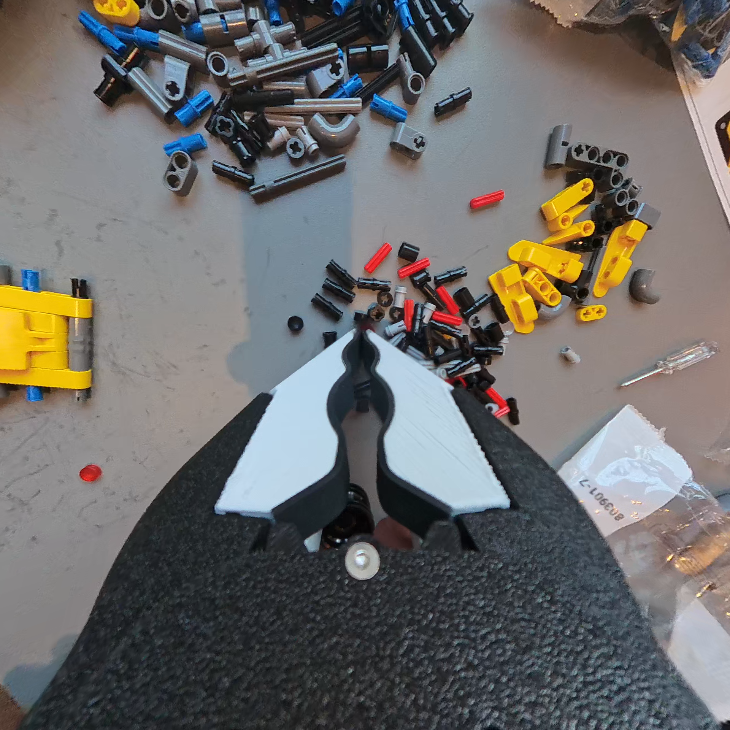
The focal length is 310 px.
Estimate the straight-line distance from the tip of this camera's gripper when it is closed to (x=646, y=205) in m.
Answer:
0.157

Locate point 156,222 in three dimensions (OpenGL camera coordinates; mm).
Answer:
(-89, 61, -131)

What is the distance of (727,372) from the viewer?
19.7 centimetres

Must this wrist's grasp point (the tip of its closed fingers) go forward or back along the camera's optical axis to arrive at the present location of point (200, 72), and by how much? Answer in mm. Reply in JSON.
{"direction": "back", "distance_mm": 32}

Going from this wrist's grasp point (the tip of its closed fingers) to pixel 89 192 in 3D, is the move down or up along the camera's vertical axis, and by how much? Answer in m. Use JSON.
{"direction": "up", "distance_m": 0.056}

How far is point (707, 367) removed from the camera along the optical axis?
19.4 cm

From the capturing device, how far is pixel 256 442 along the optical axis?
0.258ft

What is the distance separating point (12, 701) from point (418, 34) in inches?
15.55

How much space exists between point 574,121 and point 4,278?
0.260 meters

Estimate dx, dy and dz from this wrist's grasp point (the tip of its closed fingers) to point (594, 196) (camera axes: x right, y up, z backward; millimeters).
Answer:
(118, 72, -4)

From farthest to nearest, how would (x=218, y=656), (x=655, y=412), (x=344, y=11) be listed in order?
(x=655, y=412), (x=344, y=11), (x=218, y=656)

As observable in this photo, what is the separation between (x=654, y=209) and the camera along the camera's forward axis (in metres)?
0.155

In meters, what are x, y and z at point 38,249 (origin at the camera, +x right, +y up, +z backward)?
(-0.135, 0.048, -0.127)

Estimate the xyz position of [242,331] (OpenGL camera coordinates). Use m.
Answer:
(-0.059, 0.016, -0.147)

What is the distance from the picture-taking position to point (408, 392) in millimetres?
97

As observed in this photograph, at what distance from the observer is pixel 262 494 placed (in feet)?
0.218

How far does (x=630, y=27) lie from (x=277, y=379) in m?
0.232

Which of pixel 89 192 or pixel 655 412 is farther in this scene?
pixel 655 412

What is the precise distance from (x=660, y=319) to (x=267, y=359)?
22.6 cm

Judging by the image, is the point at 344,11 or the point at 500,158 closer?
the point at 344,11

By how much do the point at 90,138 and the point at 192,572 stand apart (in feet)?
0.533

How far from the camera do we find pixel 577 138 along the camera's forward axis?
0.149m

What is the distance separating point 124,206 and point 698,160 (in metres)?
0.280

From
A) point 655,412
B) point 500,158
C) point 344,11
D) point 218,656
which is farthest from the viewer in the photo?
point 655,412

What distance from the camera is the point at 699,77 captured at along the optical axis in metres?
0.149

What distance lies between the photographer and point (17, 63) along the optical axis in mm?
112
